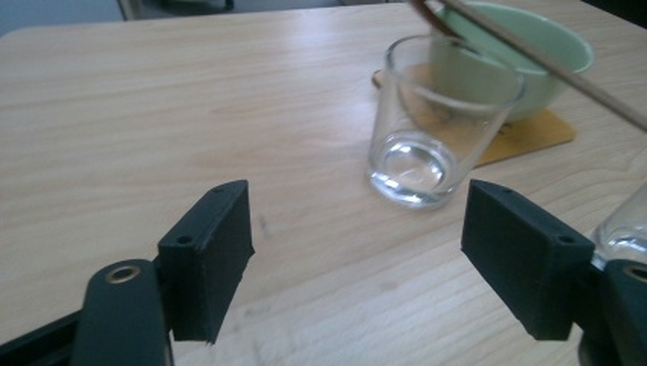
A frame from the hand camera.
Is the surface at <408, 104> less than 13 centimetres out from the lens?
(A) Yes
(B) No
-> (B)
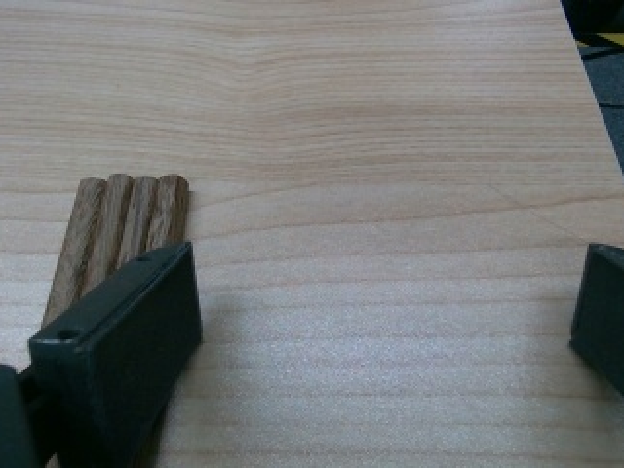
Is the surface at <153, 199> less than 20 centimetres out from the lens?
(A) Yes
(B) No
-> (A)
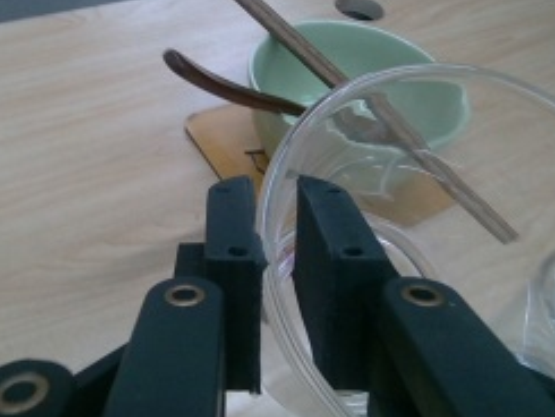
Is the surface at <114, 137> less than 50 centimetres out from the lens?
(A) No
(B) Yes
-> (B)
